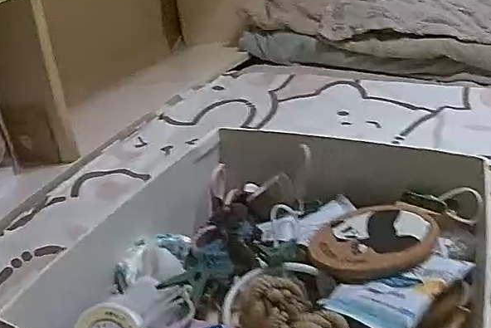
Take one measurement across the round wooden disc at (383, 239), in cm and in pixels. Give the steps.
True size: about 9.4 cm
Opposite edges: (312, 258), (438, 226)
Apparent size = sqrt((438 - 312)^2 + (258 - 226)^2) = 130 px
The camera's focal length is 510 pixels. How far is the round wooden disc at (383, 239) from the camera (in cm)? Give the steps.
Distance = focal length * true size / apparent size = 510 * 9.4 / 130 = 36.9 cm
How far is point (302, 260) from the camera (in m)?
0.37
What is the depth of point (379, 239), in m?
0.36
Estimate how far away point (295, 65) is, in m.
1.06
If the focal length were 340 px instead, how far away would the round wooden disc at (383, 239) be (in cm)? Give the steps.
Distance = focal length * true size / apparent size = 340 * 9.4 / 130 = 24.6 cm
